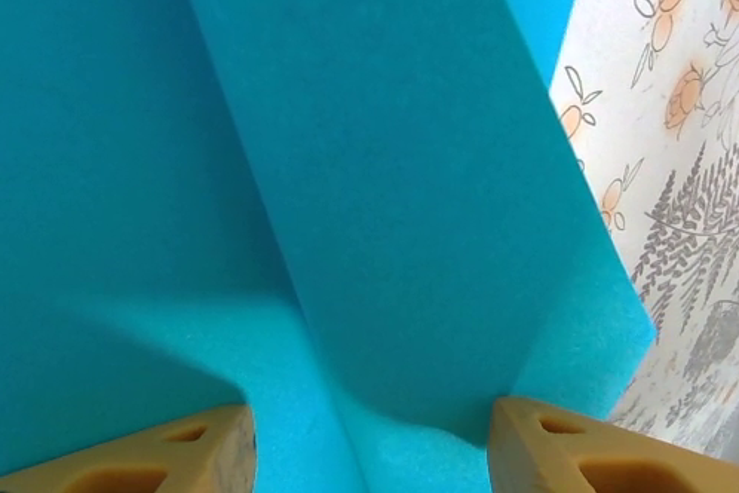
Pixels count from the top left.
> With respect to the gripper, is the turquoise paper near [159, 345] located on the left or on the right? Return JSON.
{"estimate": "left"}
